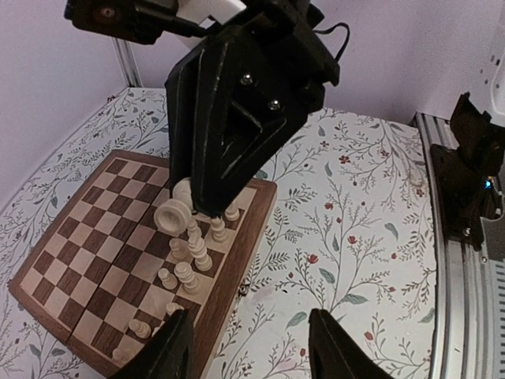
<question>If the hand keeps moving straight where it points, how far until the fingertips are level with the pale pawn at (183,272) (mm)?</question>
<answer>Depth-wise, along the approach, the pale pawn at (183,272) lies in front of the fingers by 101 mm.</answer>
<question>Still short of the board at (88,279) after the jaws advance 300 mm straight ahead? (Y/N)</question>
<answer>N</answer>
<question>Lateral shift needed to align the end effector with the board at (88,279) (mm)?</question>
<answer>The lateral move that lines the hand up with the board at (88,279) is 186 mm left.</answer>
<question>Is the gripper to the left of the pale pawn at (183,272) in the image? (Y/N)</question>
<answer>N</answer>
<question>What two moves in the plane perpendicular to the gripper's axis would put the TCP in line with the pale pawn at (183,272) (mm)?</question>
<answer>In the gripper's own frame, pointing the fingers straight at the pale pawn at (183,272) calls for a shift of 58 mm left and 72 mm down.</answer>
